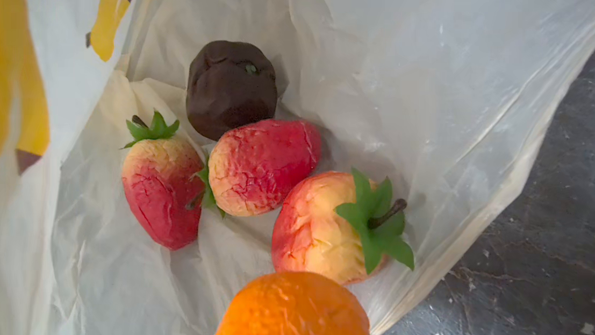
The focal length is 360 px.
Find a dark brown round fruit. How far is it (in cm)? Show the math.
Location: (232, 79)
Endpoints: (187, 90), (276, 90)
Apparent span = 276 − 187 = 89 px
Real span ≈ 5.8 cm
Depth = focal length × real span ÷ apparent span = 360 × 5.8 ÷ 89 = 23.5 cm
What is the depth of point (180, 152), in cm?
26.0
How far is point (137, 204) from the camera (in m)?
0.255
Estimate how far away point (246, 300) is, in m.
0.082
